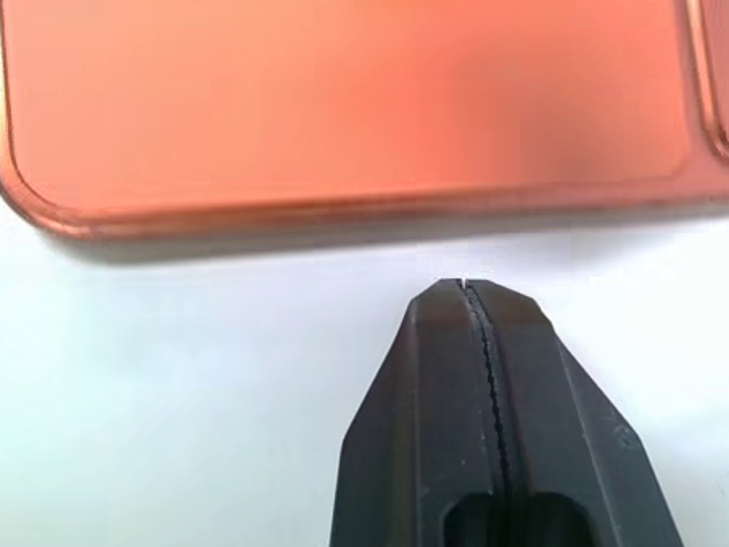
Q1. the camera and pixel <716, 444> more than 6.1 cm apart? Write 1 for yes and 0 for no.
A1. 1

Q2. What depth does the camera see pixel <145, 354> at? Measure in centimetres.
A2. about 10.2 cm

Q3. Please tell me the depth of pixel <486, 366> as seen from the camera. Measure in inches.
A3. about 2.7 in

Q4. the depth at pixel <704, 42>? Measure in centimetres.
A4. about 11.7 cm

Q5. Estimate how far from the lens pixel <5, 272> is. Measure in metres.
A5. about 0.099 m

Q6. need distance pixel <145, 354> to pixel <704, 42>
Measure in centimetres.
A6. about 11.7 cm

